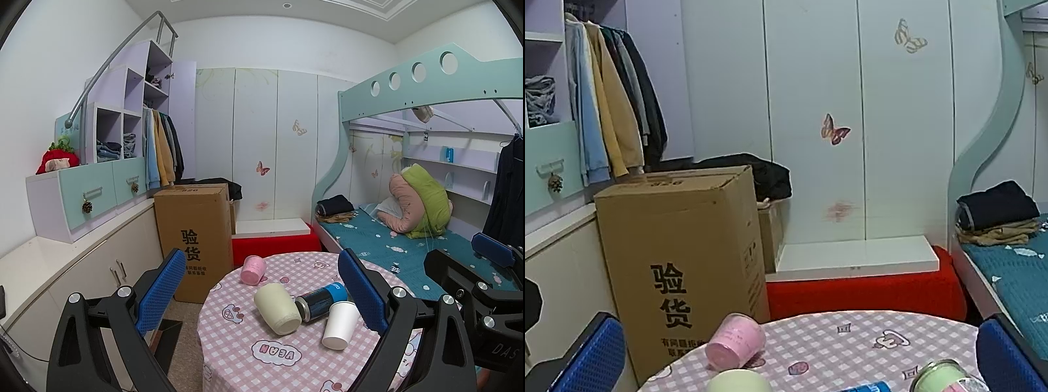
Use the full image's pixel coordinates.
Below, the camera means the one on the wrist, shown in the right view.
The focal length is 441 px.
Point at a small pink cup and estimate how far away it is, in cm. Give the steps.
Location: (735, 342)
Opposite edges: (715, 332), (752, 360)
Size in pixels = sqrt((752 - 715)^2 + (360 - 332)^2) = 46 px
True size: about 6.1 cm
Depth = focal length * true size / size in pixels = 441 * 6.1 / 46 = 58.5 cm
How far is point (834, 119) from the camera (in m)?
1.787
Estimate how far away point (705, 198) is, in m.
1.156
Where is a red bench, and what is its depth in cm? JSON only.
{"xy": [863, 289], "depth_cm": 153.2}
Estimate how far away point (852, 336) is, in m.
0.619
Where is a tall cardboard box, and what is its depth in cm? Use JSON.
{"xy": [685, 257], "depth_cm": 121.0}
